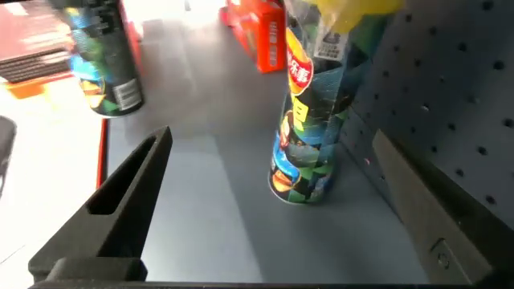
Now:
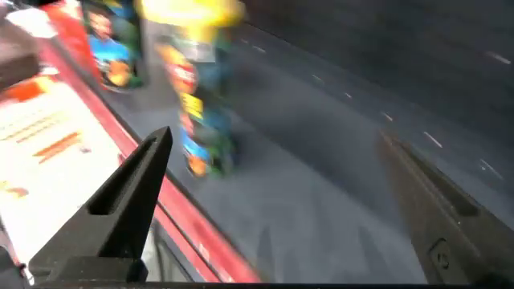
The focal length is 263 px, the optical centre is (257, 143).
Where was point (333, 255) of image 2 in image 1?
out of view
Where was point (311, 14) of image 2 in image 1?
[372, 64]
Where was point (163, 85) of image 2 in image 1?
[176, 103]
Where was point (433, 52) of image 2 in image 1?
out of view
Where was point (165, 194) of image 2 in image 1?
hidden
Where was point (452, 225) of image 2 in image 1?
on the gripper
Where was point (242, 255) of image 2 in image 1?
out of view
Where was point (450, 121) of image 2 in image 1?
out of view
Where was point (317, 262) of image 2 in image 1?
out of view
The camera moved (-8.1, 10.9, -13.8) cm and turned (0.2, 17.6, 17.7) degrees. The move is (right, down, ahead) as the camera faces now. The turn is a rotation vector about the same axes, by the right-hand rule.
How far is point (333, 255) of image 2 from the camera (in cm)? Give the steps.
Match in image 1: out of view, so can't triangulate
Depth ≈ 29.2 cm
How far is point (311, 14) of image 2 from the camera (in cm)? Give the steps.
Match in image 1: (372, 64)
Lens distortion: small
With the camera's turn undone = (372, 64) rotated by (-0.2, -17.6, -17.7) degrees = (259, 53)
Disparity in x = 259 − 311 = -52 px
Pixels from centre = 259 − 257 = 2 px
Depth = (focal length × move right − pixels from centre × move ahead) / disparity = (263 × (-8.1) − 2 × (-13.8)) / (-52) = (-2130.3 − (-27.6)) / (-52) = -2102.7 / (-52) = 40.4 cm
